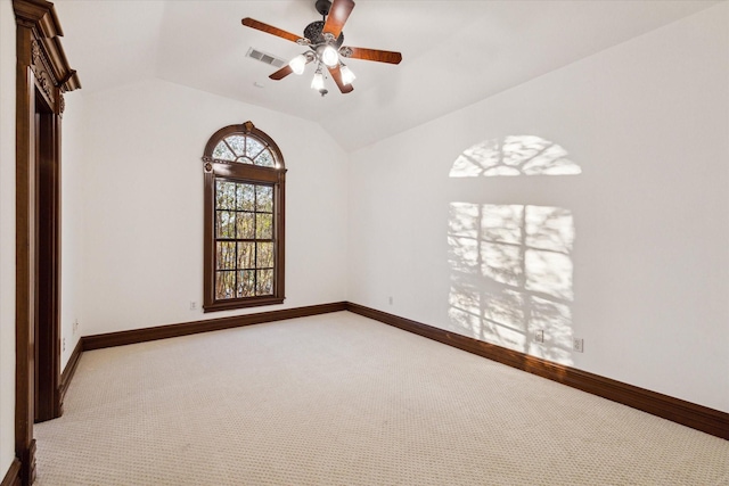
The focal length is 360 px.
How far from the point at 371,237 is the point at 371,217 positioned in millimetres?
294

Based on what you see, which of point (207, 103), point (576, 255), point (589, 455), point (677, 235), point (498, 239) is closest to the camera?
point (589, 455)

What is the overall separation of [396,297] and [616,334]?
264 centimetres

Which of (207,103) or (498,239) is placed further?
(207,103)

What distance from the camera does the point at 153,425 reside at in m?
2.33

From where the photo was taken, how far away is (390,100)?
14.5 ft

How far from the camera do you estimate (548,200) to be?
10.6 feet

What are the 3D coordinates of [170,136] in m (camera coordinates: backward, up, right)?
(-4.31, 1.29, -2.34)

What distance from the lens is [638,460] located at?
79.4 inches

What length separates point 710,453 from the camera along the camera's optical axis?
2107mm

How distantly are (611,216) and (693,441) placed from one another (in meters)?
1.57

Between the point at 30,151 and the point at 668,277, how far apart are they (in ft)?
12.9

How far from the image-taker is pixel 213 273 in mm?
4652

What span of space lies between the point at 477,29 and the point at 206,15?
7.32ft

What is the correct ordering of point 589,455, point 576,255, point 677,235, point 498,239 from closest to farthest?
point 589,455, point 677,235, point 576,255, point 498,239

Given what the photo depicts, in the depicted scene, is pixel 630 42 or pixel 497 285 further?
pixel 497 285

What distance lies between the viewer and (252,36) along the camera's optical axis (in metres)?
3.25

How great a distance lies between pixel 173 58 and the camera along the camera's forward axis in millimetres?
3646

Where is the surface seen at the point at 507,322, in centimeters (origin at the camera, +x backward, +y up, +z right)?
(-356, -79, 142)

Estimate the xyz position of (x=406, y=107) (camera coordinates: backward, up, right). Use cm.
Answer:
(-439, 166, 51)

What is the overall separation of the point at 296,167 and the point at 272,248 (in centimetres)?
127

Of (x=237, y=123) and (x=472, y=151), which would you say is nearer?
(x=472, y=151)

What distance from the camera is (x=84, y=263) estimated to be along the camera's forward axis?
12.4ft
